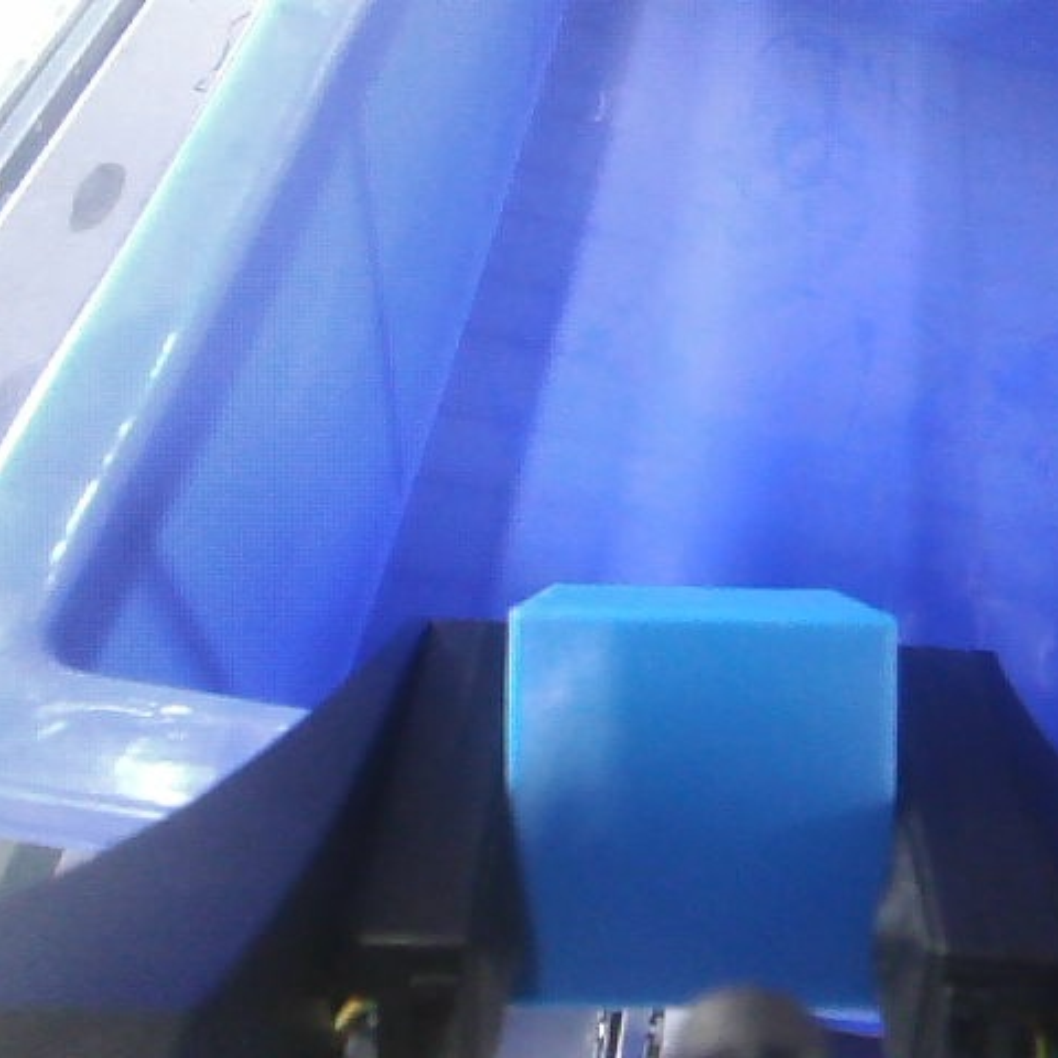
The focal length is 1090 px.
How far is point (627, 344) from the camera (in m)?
0.40
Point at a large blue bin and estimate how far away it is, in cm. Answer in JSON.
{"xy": [977, 318], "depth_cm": 44.0}
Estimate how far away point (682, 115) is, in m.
0.47
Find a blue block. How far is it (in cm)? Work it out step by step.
Location: (704, 732)
Edge pixels: (511, 793), (892, 800)
Span in the image = √((892 - 511)² + (800 - 793)²) = 381 px
Physical span ≈ 3.3 cm
Distance from the camera = focal length · physical span / span in the image = 1090 · 3.3 / 381 = 9.4 cm
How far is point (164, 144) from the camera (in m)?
0.37
